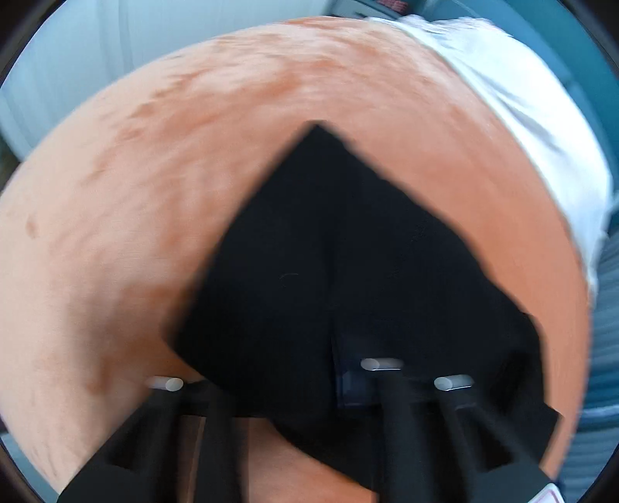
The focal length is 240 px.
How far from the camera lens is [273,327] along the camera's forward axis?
0.122 metres

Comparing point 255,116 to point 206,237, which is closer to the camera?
point 206,237

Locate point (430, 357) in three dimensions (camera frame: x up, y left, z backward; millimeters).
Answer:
(-73, -90, -155)

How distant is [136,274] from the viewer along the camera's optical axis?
0.105 m

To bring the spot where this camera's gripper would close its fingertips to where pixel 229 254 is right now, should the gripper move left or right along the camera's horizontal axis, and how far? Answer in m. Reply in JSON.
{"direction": "left", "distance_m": 0.044}

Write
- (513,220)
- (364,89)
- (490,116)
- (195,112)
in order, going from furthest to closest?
(490,116) → (513,220) → (364,89) → (195,112)

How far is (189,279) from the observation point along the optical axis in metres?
0.116

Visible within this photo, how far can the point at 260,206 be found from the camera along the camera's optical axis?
0.141m

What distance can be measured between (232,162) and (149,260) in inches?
3.20

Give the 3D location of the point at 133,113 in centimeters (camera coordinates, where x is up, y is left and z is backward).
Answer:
(11.8, 14.2, -12.5)

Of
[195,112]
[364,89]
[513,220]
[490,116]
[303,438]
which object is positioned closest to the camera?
[303,438]

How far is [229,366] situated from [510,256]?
1.133 feet

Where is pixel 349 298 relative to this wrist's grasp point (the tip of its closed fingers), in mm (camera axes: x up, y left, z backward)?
(12, -24, -15)

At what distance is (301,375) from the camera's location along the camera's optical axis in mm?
116

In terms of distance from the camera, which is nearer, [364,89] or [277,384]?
[277,384]

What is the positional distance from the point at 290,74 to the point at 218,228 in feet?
0.609

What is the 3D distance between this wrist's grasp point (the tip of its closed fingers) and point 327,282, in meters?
0.027

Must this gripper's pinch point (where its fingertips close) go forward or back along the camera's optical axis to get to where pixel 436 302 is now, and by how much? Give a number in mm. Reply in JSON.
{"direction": "forward", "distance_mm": 39}

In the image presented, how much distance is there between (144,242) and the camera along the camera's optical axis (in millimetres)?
111

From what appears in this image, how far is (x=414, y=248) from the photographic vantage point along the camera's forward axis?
0.578 ft

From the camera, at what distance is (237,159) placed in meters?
0.145

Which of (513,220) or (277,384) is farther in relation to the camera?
(513,220)

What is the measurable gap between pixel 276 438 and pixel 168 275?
0.107 metres

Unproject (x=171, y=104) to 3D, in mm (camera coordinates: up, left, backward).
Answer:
(125, 112, -138)

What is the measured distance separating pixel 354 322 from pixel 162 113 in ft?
0.680

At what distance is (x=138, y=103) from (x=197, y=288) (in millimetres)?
168

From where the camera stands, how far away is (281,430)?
0.353 ft
